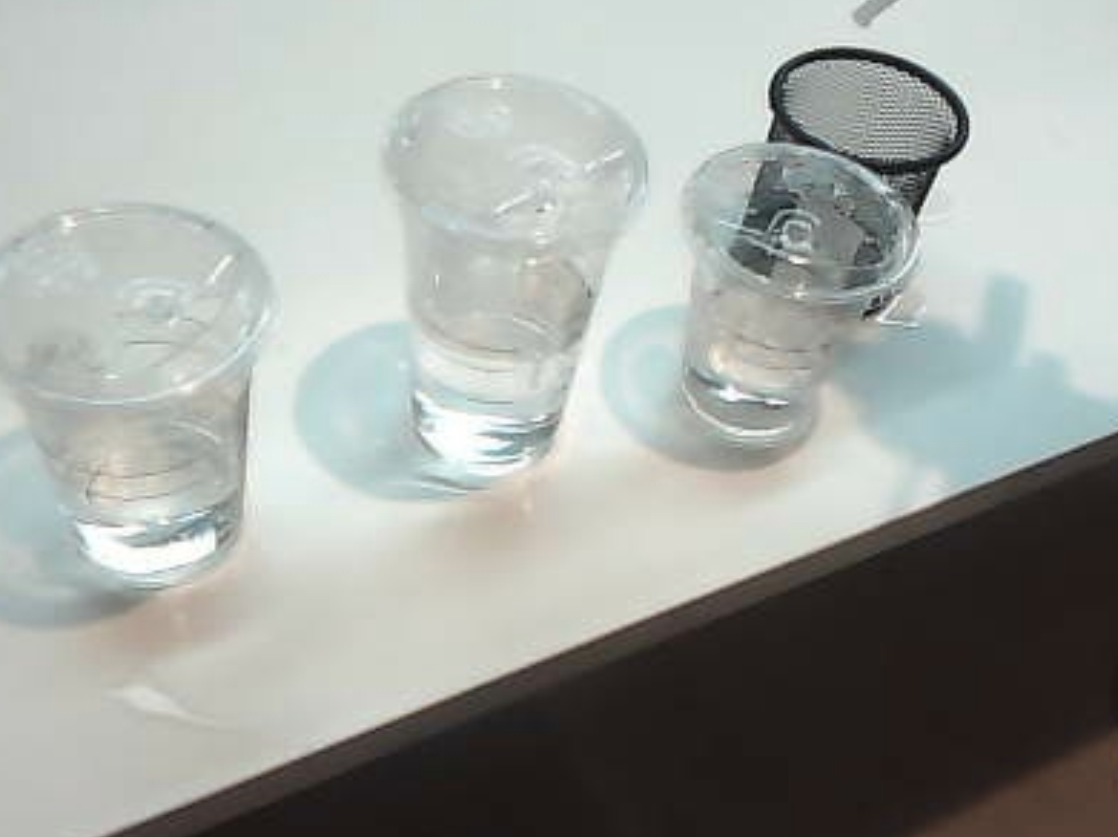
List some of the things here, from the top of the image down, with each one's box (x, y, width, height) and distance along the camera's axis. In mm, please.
1. black mesh pen holder: [768, 46, 201, 166]; 612 mm
2. clear plastic cup: [384, 75, 261, 401]; 459 mm
3. clear plastic cup: [682, 143, 235, 304]; 522 mm

